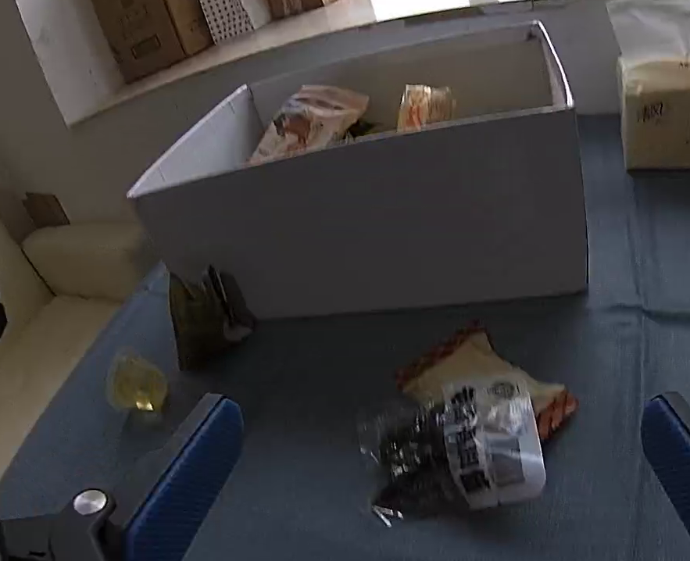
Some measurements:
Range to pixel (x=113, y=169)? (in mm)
around 881 millimeters
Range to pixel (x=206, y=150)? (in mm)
around 392 millimeters
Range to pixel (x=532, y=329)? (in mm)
around 258 millimeters
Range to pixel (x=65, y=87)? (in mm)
around 838 millimeters
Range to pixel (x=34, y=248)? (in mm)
around 1153 millimeters
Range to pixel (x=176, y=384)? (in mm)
around 333 millimeters
